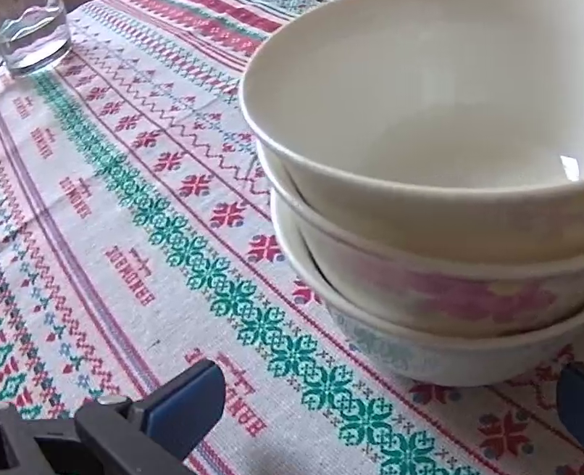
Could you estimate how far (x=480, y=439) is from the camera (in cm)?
14.5

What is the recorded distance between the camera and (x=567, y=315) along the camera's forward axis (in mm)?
109

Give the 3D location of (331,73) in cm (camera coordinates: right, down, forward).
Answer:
(1.1, -4.8, 15.5)

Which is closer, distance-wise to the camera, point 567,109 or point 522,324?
point 522,324

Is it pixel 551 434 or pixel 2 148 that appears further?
pixel 2 148

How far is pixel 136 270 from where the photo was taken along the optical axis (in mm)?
217

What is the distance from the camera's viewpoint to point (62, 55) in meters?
0.399

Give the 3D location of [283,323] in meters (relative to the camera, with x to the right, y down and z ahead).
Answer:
(-0.003, 0.030, 0.188)

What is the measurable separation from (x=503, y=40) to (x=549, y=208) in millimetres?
93

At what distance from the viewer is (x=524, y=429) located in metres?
0.143

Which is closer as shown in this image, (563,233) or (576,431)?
(563,233)

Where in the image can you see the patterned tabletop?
(58, 215)

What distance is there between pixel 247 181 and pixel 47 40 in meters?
0.260

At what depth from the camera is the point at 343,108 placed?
0.158 metres

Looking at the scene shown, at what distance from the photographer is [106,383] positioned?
0.181 metres

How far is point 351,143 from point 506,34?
0.060 metres

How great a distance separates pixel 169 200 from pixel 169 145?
0.148 ft

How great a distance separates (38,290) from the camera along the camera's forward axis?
0.719 feet
